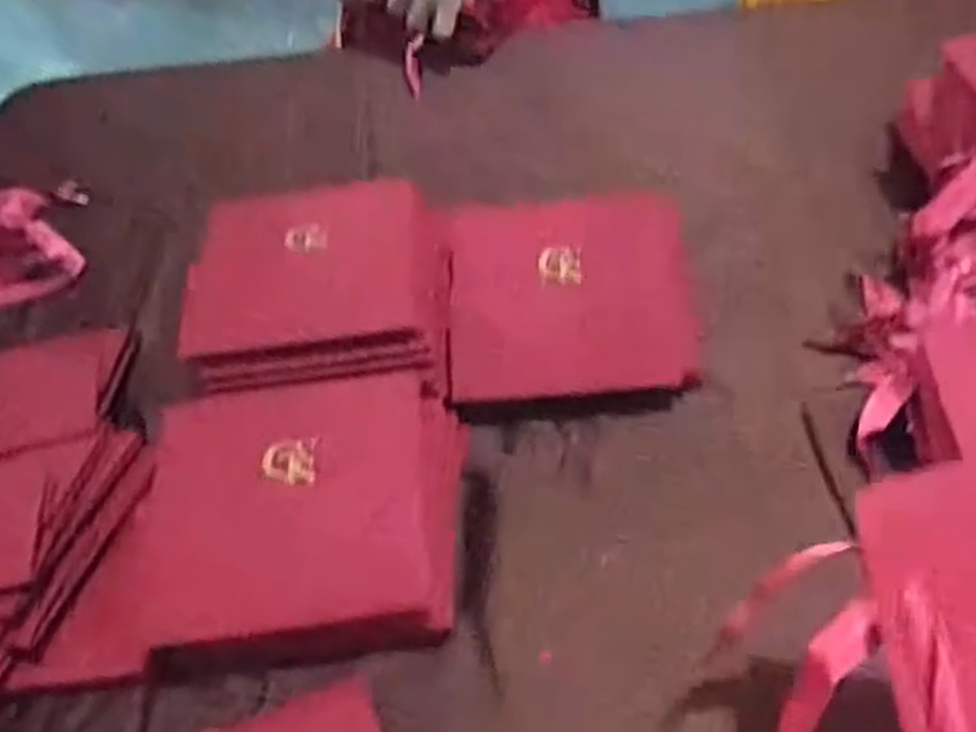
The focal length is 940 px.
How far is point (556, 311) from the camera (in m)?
0.596
